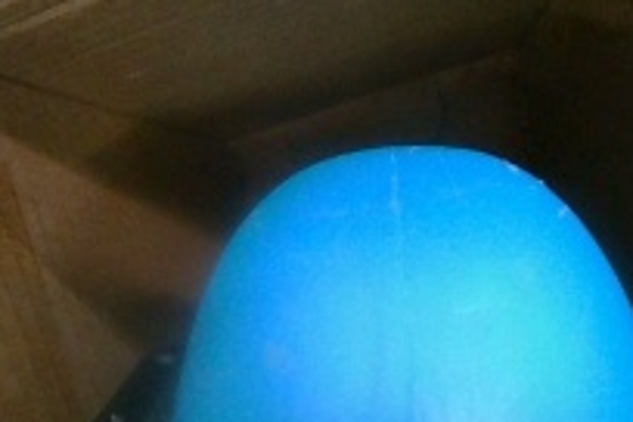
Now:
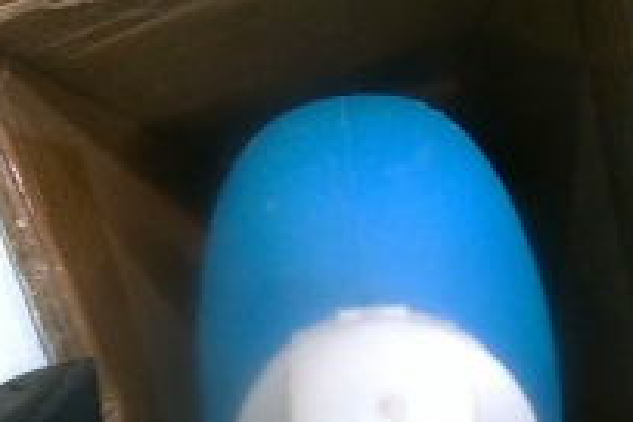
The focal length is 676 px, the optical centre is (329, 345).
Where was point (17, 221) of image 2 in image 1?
out of view
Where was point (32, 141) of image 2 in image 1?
out of view
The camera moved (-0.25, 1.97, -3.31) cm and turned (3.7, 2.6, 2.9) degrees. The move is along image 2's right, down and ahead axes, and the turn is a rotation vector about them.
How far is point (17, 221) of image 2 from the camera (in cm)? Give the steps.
Same point in image 1: out of view, so can't triangulate
Estimated depth ≈ 9.7 cm
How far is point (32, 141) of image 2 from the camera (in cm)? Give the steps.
Same point in image 1: out of view, so can't triangulate
Estimated depth ≈ 10.4 cm
